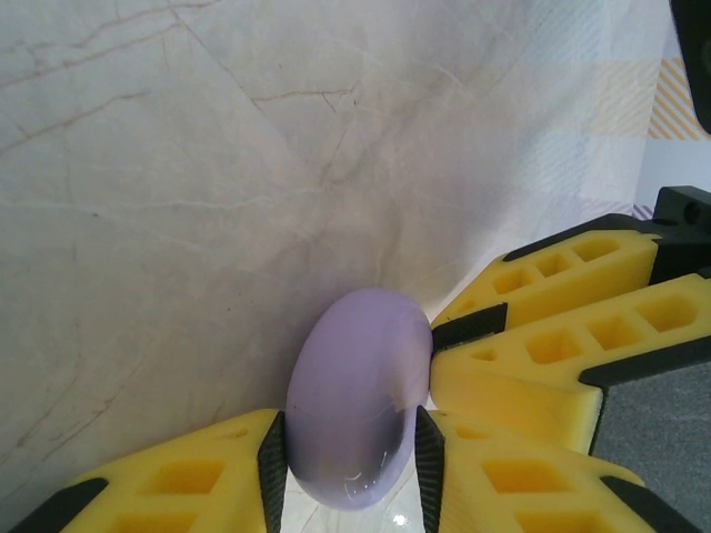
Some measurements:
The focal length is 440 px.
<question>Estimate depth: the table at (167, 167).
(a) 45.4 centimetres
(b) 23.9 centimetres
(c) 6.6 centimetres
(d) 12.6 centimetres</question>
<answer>(c)</answer>
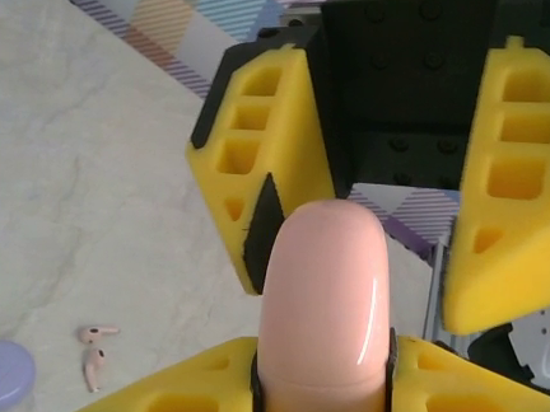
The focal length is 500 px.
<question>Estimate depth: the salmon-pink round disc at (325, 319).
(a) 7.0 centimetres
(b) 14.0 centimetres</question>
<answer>(a)</answer>
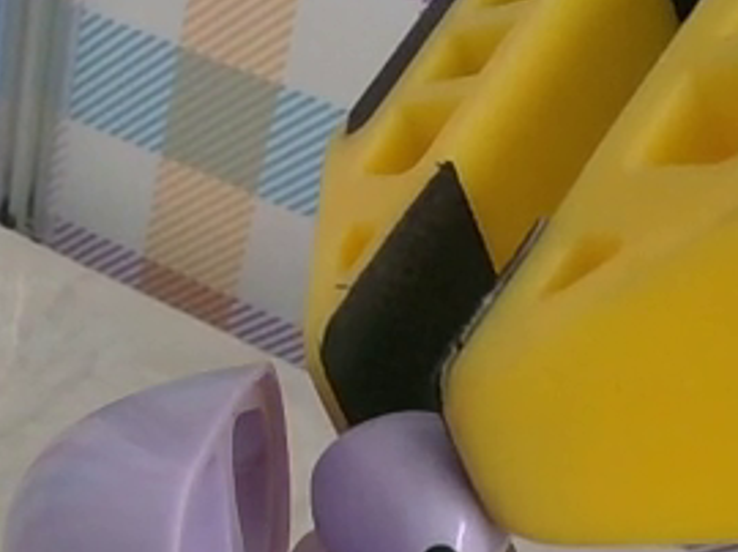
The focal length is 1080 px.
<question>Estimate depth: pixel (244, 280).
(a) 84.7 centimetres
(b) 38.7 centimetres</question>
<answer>(a)</answer>
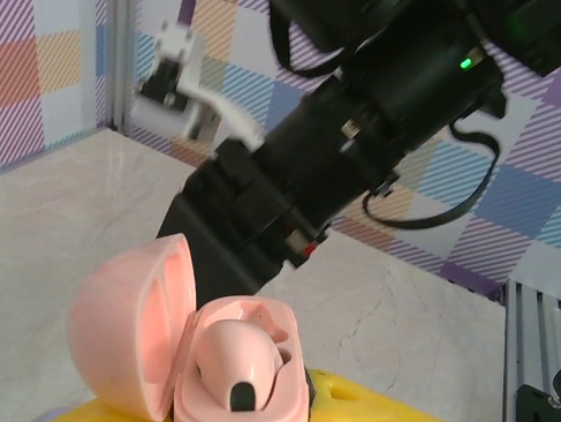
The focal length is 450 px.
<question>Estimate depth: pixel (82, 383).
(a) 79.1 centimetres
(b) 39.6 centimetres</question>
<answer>(b)</answer>
